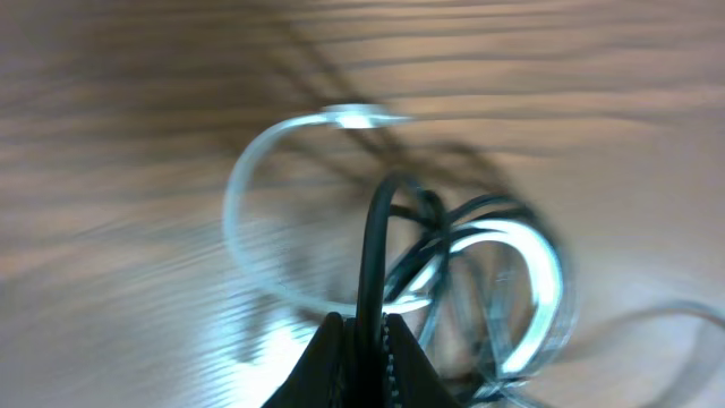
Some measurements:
Q: Estimate how far from the lens the spot at pixel (429, 236) is.
A: 18.9 centimeters
Q: Of the spot at pixel (437, 188) and the spot at pixel (562, 391), which is a longer way from the camera?
A: The spot at pixel (562, 391)
Q: I'd like the distance from the camera to the spot at pixel (44, 88).
A: 13.3 centimeters
Q: If you measured straight from the spot at pixel (365, 359) to the spot at pixel (429, 236) with a ruler, what would you get?
A: 11.2 centimeters
